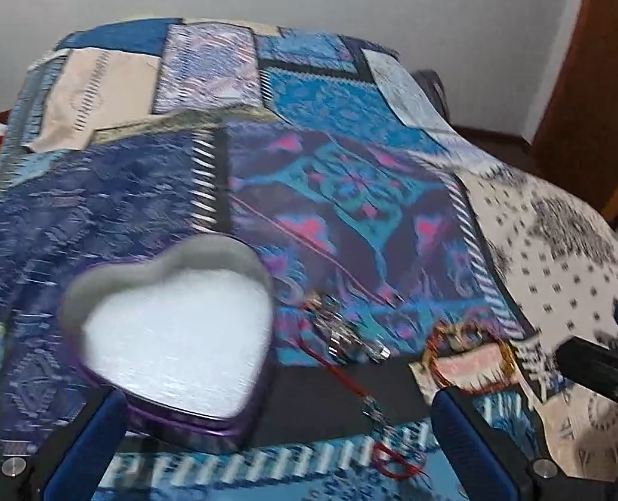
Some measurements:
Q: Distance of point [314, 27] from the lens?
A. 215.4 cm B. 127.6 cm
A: B
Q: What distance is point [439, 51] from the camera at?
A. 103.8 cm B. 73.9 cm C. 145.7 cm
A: C
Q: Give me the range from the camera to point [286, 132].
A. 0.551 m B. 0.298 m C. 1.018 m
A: B
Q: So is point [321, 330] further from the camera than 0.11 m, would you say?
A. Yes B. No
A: A
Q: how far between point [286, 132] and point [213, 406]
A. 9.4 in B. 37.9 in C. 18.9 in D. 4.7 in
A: A
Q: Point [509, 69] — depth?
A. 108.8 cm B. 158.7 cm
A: B
